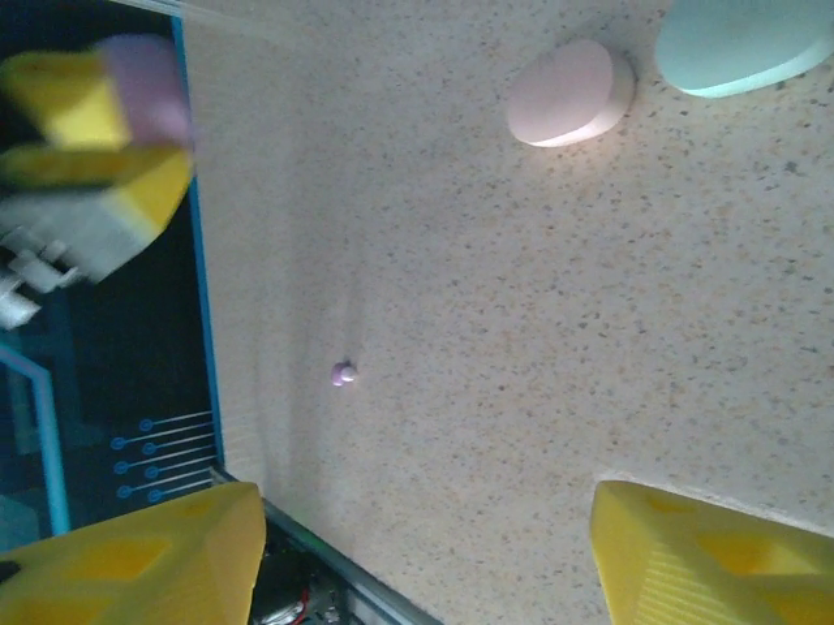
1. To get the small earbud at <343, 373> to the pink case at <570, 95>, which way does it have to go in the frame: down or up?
Up
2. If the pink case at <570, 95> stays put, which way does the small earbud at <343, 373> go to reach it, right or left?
Right
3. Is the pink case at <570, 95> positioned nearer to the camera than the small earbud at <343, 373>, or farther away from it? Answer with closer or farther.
Closer
